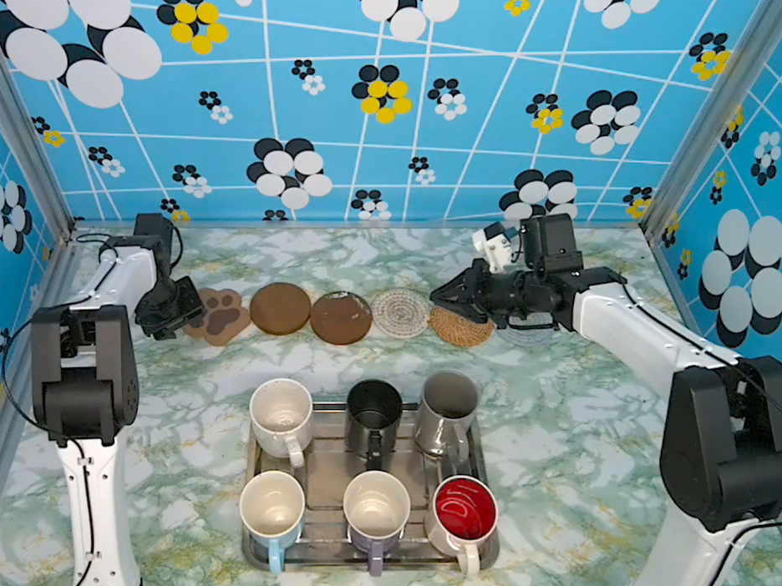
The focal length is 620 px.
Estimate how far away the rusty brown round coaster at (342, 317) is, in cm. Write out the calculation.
True size ≈ 11.0 cm
Edge pixels: (310, 317), (373, 317)
Size in pixels = 373 − 310 = 63 px
Distance = focal length × true size ÷ size in pixels = 620 × 11.0 ÷ 63 = 108.3 cm
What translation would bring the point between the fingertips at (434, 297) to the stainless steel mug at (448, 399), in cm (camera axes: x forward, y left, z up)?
-4.8, -1.2, -14.4
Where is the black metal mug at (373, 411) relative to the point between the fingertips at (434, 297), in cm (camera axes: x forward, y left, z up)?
1.2, 9.1, -17.5
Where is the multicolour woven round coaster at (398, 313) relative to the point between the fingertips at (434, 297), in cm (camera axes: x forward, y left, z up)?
15.6, 3.3, -3.2
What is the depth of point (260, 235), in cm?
122.4
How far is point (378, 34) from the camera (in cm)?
96.9
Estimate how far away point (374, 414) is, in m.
0.94
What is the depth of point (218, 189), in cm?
121.2
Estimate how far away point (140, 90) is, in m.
1.05
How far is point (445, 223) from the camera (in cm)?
128.5
